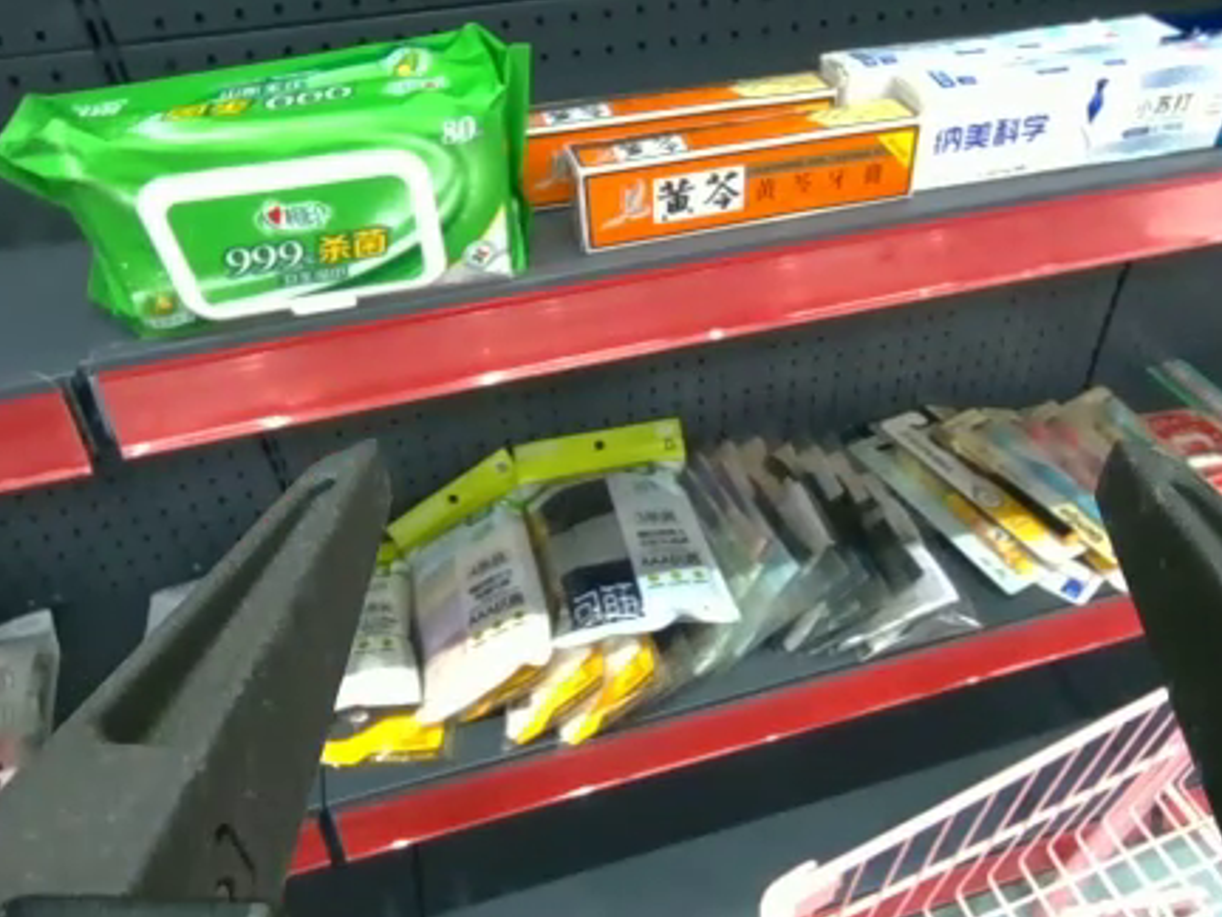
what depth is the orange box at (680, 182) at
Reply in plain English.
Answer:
The distance between the lens and the orange box at (680, 182) is 46.1 centimeters.
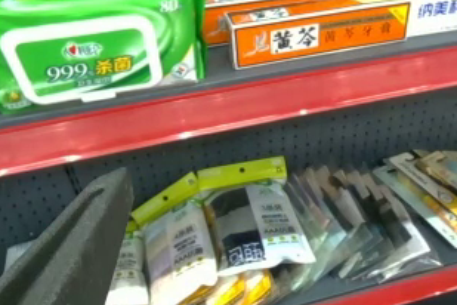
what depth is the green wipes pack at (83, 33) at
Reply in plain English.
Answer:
The distance between the lens and the green wipes pack at (83, 33) is 37.5 centimeters.
